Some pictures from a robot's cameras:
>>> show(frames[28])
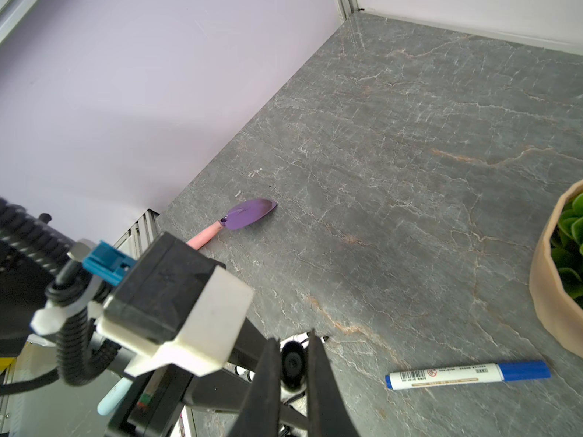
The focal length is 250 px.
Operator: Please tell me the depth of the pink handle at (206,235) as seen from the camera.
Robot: 49.1 cm
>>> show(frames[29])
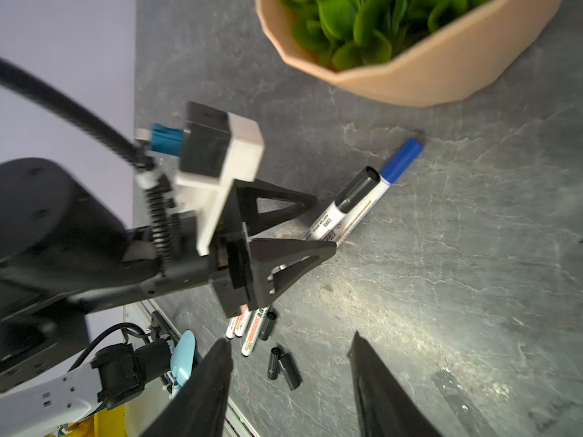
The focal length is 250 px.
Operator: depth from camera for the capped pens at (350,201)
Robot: 21.1 cm
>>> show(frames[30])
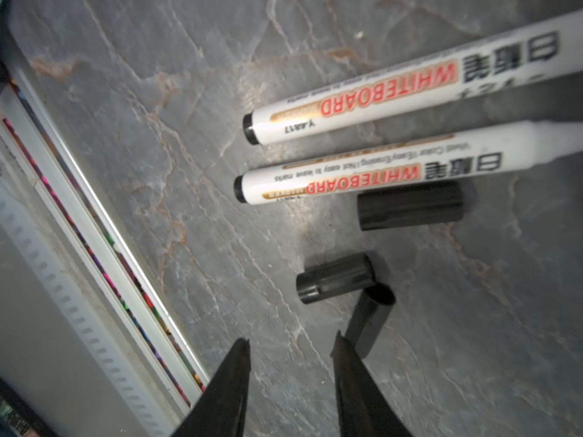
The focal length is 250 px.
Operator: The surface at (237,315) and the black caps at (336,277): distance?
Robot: 7.7 cm
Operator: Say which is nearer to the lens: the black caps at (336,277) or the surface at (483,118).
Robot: the surface at (483,118)
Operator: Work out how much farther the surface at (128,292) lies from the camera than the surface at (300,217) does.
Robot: 7.5 cm
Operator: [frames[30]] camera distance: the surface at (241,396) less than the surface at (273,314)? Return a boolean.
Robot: true
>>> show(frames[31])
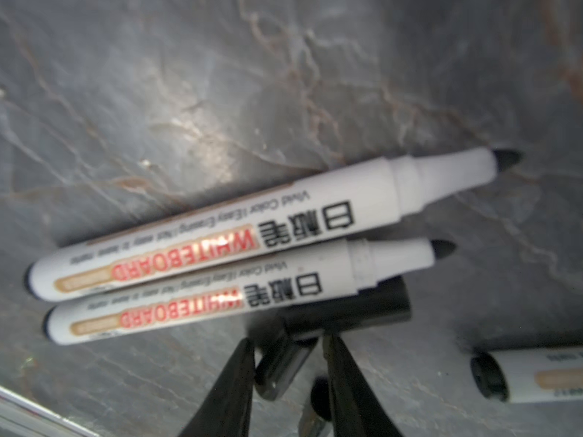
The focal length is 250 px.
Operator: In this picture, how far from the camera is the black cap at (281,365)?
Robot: 8.7 cm
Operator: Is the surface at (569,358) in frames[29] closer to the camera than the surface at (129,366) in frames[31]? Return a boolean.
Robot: false
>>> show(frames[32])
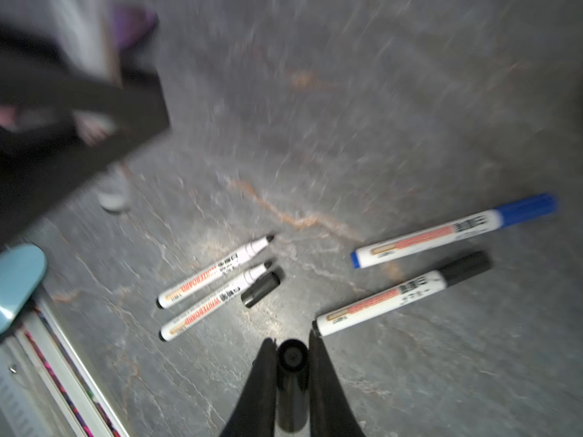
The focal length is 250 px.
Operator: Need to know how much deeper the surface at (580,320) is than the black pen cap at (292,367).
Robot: 9.2 cm
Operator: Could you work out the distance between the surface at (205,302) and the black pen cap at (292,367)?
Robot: 16.1 cm
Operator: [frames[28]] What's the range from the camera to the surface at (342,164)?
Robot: 42.5 cm
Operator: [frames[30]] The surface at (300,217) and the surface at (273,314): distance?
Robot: 6.0 cm
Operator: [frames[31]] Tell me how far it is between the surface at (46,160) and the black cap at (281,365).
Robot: 8.9 cm
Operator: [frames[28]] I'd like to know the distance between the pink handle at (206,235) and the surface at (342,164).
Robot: 29.1 cm
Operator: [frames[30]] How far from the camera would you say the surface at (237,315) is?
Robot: 15.5 cm
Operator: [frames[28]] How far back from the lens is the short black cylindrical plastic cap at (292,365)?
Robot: 8.5 cm
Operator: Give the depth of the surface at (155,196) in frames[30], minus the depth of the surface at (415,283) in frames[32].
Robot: -4.3 cm
